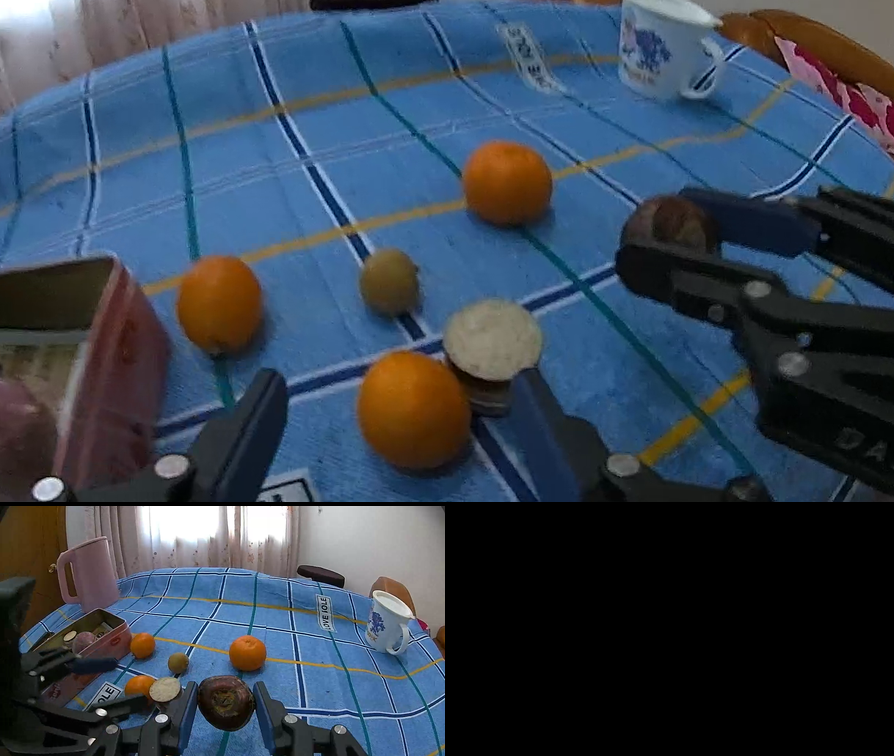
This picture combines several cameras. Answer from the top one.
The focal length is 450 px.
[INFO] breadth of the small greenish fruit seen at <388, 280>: 0.024 m
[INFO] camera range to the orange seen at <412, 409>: 0.123 m
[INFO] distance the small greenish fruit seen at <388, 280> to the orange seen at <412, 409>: 0.064 m
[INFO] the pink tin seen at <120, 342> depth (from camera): 0.134 m
